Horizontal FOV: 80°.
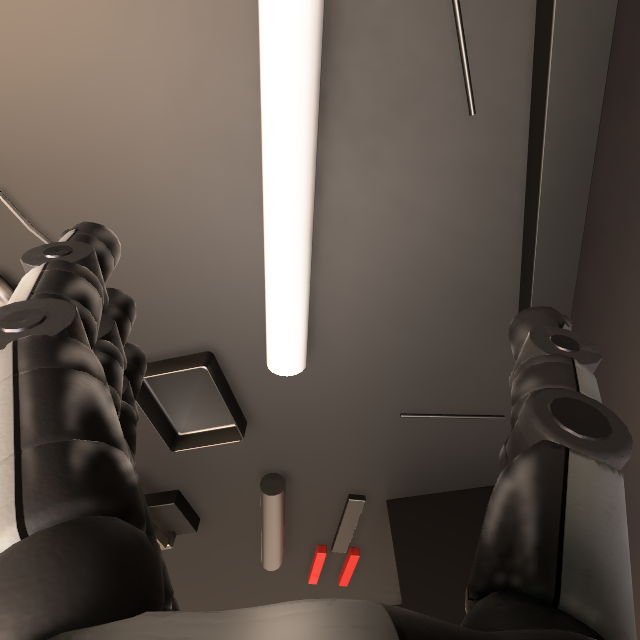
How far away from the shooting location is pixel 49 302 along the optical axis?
0.075 m

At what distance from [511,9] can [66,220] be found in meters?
0.476

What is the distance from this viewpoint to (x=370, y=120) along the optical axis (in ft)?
1.197

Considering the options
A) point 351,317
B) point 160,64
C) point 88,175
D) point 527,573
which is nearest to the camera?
point 527,573

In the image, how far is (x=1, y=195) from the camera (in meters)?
0.398

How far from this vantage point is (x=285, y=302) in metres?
0.415

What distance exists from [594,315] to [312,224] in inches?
48.70

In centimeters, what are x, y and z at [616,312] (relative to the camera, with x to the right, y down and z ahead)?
(87.5, -2.2, 112.1)

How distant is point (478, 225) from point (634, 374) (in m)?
1.029

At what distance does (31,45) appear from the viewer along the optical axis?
0.332m

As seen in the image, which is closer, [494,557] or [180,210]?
[494,557]

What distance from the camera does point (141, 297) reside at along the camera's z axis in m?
0.471

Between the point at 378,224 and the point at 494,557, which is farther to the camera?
the point at 378,224

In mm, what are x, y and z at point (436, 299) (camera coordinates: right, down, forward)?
(145, -26, 473)

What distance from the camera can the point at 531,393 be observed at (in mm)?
93

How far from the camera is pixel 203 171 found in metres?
0.390

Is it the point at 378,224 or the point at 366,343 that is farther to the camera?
the point at 366,343

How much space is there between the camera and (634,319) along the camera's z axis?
105.1cm

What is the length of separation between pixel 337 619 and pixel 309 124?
0.352 meters

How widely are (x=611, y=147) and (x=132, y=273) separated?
3.973 feet

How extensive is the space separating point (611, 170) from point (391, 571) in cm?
116.9

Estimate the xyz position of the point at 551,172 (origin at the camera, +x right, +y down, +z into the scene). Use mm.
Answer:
(221, -141, 363)

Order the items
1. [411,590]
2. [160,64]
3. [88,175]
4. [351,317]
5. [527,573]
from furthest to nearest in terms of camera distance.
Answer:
[411,590] > [351,317] > [88,175] > [160,64] > [527,573]
